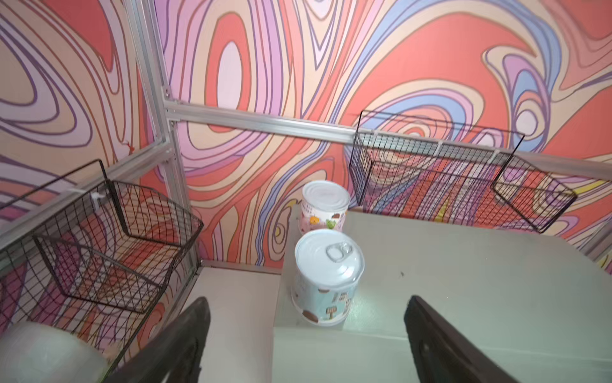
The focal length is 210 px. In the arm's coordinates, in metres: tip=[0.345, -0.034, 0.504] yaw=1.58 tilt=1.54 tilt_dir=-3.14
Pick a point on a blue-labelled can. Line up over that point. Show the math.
Blue-labelled can: pixel (327, 275)
Going straight down, the gripper lands: below the image
Offset right in the image ≈ 0.034 m
Offset up in the image ≈ 0.089 m
Image right, in the arm's axes = (cos(yaw), sin(yaw)) = (cos(1.58), sin(1.58)) = (-0.009, 1.000)
Image up, in the arm's axes = (-sin(yaw), cos(yaw)) = (-1.000, -0.009)
Move = offset right × image right + offset up × image up = 0.034 × (-0.009, 1.000) + 0.089 × (-1.000, -0.009) = (-0.089, 0.033) m
Goal = tip + move = (0.345, -0.034) + (-0.089, 0.033) = (0.256, -0.001) m
Distance to move = √((-0.089)² + 0.033²) = 0.095 m
Lined up before moving (within 0.02 m)? 0.095 ≥ 0.02, so no
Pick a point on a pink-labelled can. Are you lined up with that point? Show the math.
Pink-labelled can: pixel (325, 207)
Going straight down, the gripper lands: below the image
Offset right in the image ≈ 0.040 m
Offset up in the image ≈ 0.199 m
Image right, in the arm's axes = (cos(yaw), sin(yaw)) = (cos(1.58), sin(1.58)) = (-0.009, 1.000)
Image up, in the arm's axes = (-sin(yaw), cos(yaw)) = (-1.000, -0.009)
Move = offset right × image right + offset up × image up = 0.040 × (-0.009, 1.000) + 0.199 × (-1.000, -0.009) = (-0.199, 0.038) m
Goal = tip + move = (0.345, -0.034) + (-0.199, 0.038) = (0.146, 0.004) m
Distance to move = √((-0.199)² + 0.038²) = 0.203 m
Lined up (within 0.02 m)? 0.203 ≥ 0.02, so no
